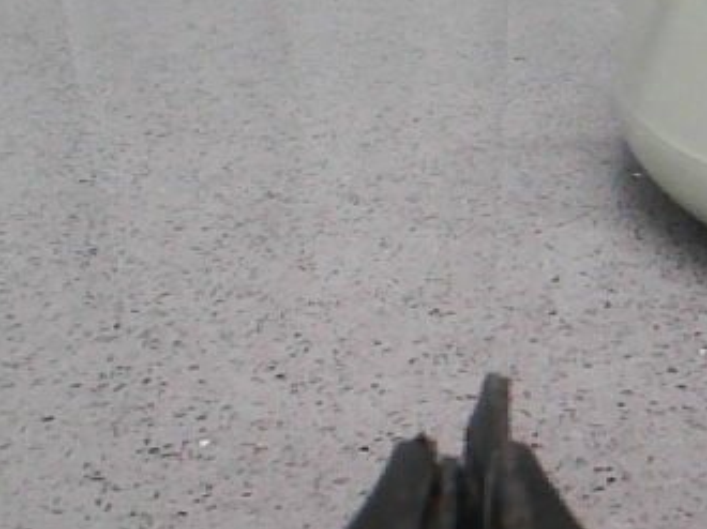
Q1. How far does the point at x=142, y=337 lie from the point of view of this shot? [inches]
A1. Roughly 11.4in.

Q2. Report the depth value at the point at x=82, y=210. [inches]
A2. Roughly 14.4in.

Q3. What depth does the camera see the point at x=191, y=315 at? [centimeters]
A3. Roughly 29.9cm.

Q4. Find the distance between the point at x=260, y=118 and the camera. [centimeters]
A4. Roughly 44.4cm.

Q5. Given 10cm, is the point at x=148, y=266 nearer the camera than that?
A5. No.

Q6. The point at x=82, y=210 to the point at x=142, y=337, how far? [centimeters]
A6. Roughly 9.0cm.

